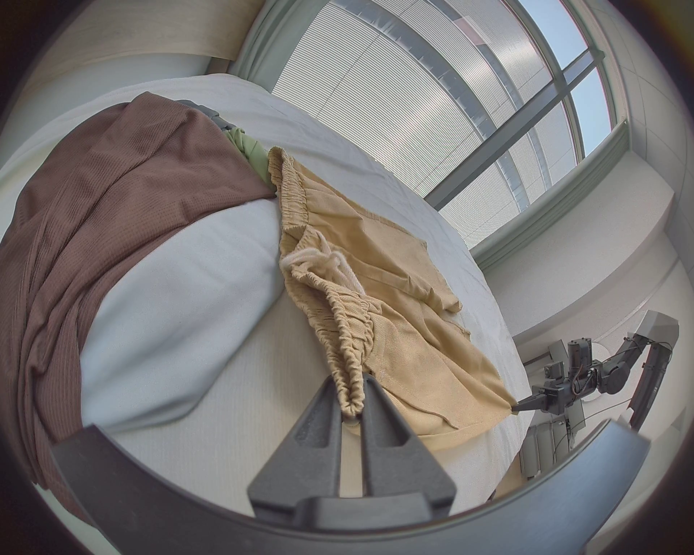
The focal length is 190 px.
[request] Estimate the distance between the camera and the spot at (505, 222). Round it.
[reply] around 1.44 m
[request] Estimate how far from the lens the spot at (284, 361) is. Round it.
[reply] around 0.15 m
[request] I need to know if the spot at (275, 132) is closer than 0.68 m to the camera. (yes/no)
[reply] yes
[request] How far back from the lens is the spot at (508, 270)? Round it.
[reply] around 1.60 m
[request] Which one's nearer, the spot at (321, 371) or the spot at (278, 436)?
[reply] the spot at (278, 436)
